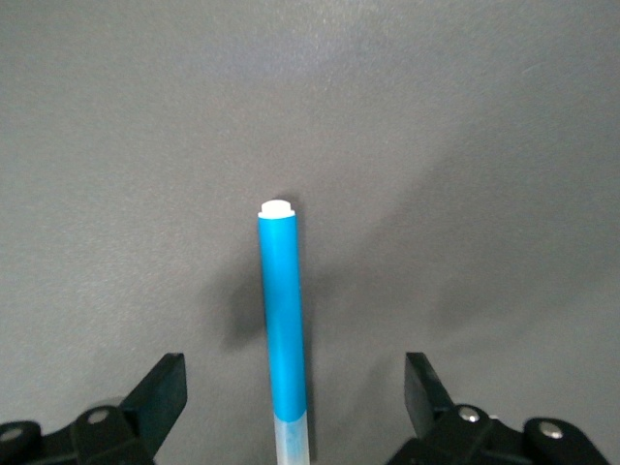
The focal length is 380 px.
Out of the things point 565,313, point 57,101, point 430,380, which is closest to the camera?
point 430,380

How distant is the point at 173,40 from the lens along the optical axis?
0.148m

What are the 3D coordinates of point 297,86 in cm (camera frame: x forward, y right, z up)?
(15.3, -0.6, 6.0)

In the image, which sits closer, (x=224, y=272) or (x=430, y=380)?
(x=430, y=380)

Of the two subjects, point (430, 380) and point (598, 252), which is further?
point (598, 252)

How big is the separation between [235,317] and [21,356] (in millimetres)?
98

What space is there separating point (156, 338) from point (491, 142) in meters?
0.171

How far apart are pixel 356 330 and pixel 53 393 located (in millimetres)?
142

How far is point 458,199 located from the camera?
163mm

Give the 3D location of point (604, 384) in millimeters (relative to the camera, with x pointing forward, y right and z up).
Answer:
(180, 142, -73)

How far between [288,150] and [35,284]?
0.409ft

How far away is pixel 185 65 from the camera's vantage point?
15.0 cm

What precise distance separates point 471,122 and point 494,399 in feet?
0.429

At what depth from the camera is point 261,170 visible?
0.518 feet

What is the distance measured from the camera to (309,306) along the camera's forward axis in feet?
0.553

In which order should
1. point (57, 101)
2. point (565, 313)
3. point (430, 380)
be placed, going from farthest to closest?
point (565, 313) → point (57, 101) → point (430, 380)

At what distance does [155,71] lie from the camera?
0.491 feet

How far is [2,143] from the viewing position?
0.499 ft

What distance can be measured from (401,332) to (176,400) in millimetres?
99

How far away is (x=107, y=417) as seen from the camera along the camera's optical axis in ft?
0.343

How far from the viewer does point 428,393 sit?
0.116m

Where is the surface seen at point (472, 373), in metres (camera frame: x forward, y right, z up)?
(0.177, 0.076, -0.066)

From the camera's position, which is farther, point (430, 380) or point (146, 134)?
point (146, 134)
